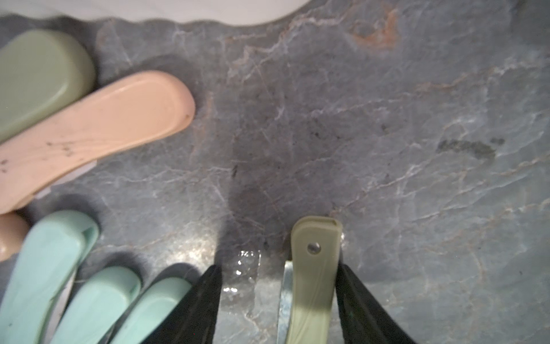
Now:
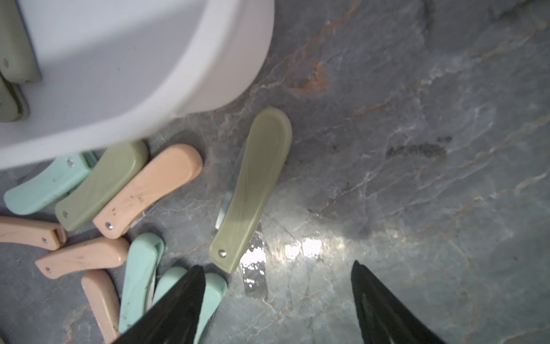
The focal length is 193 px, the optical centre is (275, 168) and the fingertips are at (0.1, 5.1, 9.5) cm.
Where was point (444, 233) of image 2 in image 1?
[469, 244]
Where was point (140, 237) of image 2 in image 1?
[55, 216]
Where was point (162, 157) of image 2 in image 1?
[129, 85]
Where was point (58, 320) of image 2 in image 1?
out of view
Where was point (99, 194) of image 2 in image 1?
out of view
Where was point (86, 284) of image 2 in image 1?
out of view
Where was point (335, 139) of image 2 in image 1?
[386, 117]
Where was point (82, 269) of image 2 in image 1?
out of view
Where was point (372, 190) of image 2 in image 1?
[412, 187]
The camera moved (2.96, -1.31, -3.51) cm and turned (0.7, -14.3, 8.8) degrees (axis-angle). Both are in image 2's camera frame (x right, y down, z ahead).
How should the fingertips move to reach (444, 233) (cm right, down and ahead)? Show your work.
Same point in image 1: (469, 244)
Lens distortion: small
With the camera's turn undone = (469, 244) rotated by (-0.7, 14.3, -8.8) degrees = (620, 230)
Parallax in x = 620 - 444 = 176 px
Pixels from centre = 620 - 275 = 345 px
Depth = (focal length * move right - pixels from centre * move ahead) / parallax = (193 * 2.96 - 345 * (-3.51)) / 176 = (571.28 - (-1210.95)) / 176 = 1782.23 / 176 = 10.1 cm
Right of the camera ≈ 8.9 cm
Down from the camera ≈ 3.2 cm
Offset = (right, down, depth) - fingertips = (8.9, 3.2, 10.1) - (0.1, 5.1, 9.5) = (8.8, -1.9, 0.6) cm
Is that point where the fingertips would close? no
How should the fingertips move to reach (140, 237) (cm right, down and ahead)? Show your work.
Same point in image 1: (55, 216)
Lens distortion: small
With the camera's turn undone = (55, 216) rotated by (-0.7, 14.3, -8.8) degrees = (149, 232)
Parallax in x = 149 - 140 = 9 px, too small to triangulate
Depth ≈ 13.5 cm
Right of the camera ≈ -9.5 cm
Down from the camera ≈ 4.5 cm
Offset = (right, down, depth) - fingertips = (-9.5, 4.5, 13.5) - (0.1, 5.1, 9.5) = (-9.6, -0.6, 4.0) cm
Is that point where the fingertips would close? no
